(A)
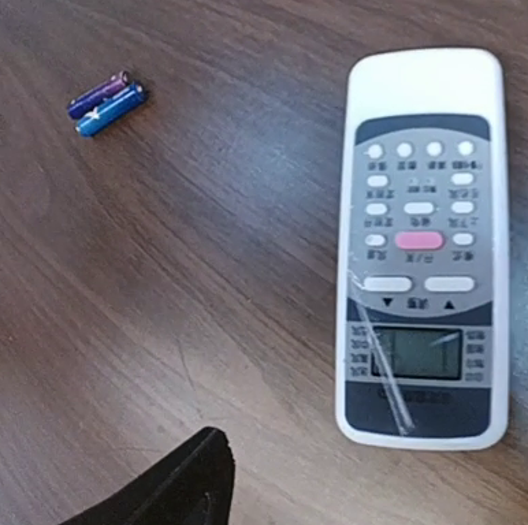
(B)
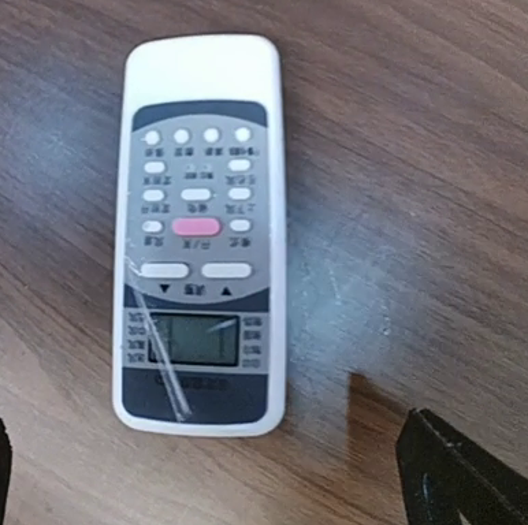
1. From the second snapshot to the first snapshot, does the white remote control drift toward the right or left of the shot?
right
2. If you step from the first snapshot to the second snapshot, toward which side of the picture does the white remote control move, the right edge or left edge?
left edge
